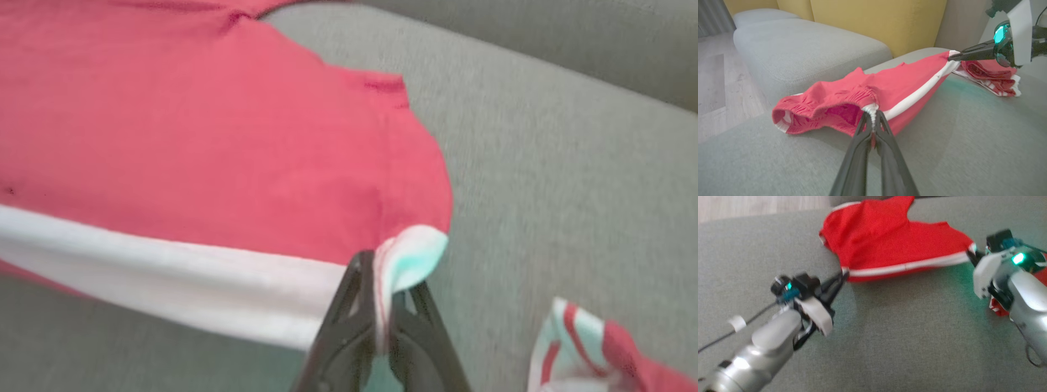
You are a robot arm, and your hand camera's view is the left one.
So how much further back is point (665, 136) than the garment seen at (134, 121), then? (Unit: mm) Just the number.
64
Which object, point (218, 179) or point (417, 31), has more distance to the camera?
point (417, 31)
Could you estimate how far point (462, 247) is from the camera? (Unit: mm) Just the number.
176
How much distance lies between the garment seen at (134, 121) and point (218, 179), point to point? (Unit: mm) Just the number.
49
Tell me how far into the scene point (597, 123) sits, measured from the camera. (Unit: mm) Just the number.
246
